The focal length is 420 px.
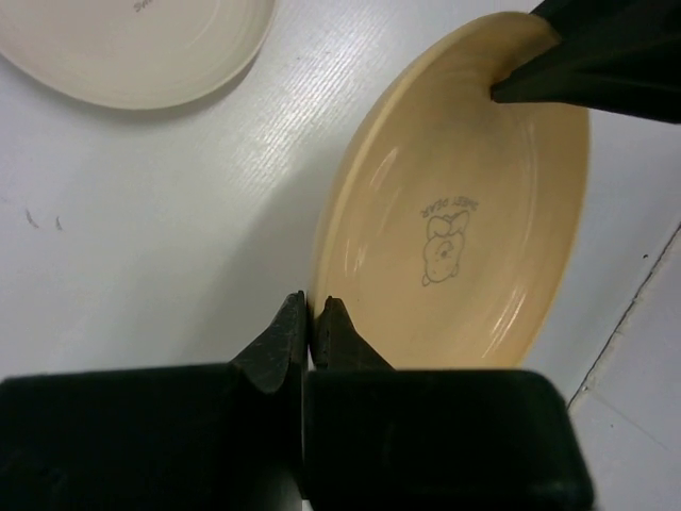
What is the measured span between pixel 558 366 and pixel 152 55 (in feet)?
1.432

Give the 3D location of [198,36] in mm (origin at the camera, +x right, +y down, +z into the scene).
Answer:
(-103, -155, 293)

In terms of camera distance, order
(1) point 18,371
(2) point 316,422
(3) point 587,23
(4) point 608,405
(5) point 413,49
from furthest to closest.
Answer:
(4) point 608,405 → (5) point 413,49 → (1) point 18,371 → (3) point 587,23 → (2) point 316,422

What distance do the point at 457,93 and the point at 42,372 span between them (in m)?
0.320

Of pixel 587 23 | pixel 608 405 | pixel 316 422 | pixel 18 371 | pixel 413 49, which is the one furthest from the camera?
pixel 608 405

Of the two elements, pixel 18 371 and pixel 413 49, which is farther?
pixel 413 49

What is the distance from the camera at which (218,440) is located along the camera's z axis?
0.110ft

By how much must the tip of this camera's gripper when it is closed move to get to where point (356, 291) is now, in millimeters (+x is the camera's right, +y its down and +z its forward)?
(12, -4, 23)

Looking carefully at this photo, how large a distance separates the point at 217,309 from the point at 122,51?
7.51 inches

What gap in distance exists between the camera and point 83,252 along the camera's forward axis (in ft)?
0.949

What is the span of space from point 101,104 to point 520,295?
29.6cm

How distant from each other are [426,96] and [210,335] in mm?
239

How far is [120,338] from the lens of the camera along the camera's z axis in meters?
0.300

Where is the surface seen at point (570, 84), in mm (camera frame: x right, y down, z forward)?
(91, -69, 165)

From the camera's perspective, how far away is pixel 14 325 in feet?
0.926

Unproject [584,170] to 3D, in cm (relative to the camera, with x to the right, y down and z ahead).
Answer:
(13.1, -4.6, 22.6)

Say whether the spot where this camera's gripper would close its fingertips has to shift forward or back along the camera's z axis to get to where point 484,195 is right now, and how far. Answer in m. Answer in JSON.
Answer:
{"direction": "forward", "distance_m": 0.064}

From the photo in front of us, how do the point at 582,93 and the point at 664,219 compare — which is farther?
the point at 664,219

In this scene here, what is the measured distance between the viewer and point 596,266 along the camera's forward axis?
15.87 inches

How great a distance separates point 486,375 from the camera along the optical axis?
3.5 centimetres

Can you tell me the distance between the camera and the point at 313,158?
323 millimetres

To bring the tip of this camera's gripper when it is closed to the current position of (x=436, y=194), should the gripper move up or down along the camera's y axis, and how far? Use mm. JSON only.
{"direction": "up", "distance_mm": 47}

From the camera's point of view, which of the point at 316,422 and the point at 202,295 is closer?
the point at 316,422

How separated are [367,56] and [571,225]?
199 millimetres

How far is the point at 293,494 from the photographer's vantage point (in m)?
0.074

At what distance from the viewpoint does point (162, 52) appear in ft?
0.944

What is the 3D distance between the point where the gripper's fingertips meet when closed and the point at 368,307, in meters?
0.035
